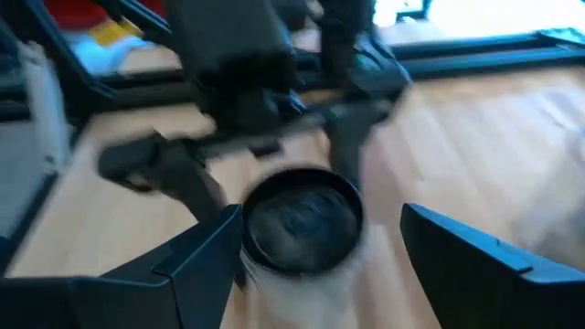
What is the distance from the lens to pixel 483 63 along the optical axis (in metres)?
0.436

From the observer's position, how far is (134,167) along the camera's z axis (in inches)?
6.16

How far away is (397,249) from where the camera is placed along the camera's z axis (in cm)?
27.4

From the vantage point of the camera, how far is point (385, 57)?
42.4 centimetres

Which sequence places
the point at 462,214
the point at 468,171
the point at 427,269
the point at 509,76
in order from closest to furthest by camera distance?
the point at 427,269 < the point at 462,214 < the point at 468,171 < the point at 509,76

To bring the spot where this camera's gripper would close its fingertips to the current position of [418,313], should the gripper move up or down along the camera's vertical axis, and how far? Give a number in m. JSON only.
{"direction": "down", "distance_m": 0.102}

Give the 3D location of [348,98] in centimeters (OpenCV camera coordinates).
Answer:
(3.0, -3.9, 17.6)

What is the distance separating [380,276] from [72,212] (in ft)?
1.064

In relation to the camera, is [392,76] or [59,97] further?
[59,97]

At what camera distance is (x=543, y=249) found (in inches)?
10.41

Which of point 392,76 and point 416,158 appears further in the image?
point 416,158

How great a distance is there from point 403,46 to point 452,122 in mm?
162

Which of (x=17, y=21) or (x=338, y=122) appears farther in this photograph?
(x=17, y=21)

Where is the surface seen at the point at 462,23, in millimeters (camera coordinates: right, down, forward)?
(293, -252, 523)

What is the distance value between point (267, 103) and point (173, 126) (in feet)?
0.909

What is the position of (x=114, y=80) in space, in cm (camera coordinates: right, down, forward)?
(-27.0, -12.3, 43.2)

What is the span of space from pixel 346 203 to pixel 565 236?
0.826 feet

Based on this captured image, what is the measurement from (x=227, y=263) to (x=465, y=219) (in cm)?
27.5

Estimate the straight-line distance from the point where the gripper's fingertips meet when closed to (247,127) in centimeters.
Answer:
8.3

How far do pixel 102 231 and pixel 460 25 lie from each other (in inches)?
24.33

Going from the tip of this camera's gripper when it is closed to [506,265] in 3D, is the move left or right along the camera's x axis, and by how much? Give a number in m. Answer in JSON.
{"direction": "right", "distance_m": 0.033}

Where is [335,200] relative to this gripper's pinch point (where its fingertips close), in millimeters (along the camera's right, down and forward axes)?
(10, 1, 52)

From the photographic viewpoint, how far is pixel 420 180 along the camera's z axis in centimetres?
32.3

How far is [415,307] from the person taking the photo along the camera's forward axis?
9.48 inches

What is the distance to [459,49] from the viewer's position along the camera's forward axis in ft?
1.506

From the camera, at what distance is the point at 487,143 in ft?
1.152

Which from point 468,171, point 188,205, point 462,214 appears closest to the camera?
point 188,205
